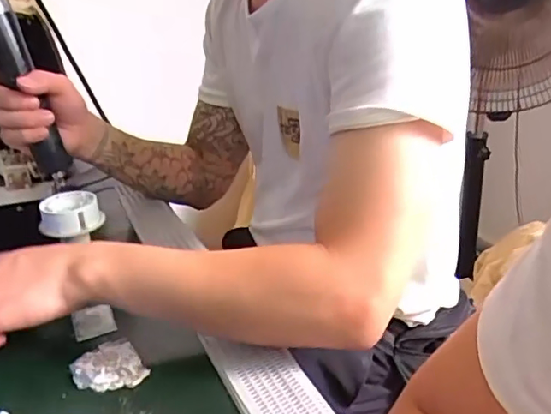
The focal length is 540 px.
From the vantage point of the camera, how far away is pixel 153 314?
442mm

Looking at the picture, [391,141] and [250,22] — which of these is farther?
[250,22]

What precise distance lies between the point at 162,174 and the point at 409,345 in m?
0.379

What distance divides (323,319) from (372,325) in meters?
0.039

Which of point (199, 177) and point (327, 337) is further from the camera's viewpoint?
point (199, 177)

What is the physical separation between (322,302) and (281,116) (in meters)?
0.248

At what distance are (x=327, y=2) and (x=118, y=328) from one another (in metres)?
0.364

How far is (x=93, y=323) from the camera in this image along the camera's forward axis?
0.507m

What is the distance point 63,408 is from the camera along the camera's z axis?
1.382 ft

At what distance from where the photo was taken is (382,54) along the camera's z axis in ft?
1.417

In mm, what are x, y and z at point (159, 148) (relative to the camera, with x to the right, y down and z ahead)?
(-149, -75, 716)

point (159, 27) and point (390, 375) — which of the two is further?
point (159, 27)

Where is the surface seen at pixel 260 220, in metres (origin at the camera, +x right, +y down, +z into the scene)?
(-0.018, 0.018, 0.696)

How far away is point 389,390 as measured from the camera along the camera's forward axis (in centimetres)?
65.5

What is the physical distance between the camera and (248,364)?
44.8cm

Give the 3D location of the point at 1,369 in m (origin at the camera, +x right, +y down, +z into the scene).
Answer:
(-0.237, 0.140, 0.481)

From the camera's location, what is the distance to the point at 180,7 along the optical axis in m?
0.807

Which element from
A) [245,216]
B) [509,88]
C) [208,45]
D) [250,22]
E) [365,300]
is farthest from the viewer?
[245,216]

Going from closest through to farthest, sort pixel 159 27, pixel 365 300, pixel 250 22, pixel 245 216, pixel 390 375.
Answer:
pixel 365 300
pixel 250 22
pixel 390 375
pixel 159 27
pixel 245 216

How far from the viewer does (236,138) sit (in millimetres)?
793

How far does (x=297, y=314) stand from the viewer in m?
0.411

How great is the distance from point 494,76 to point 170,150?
651mm

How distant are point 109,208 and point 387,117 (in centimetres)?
51.1
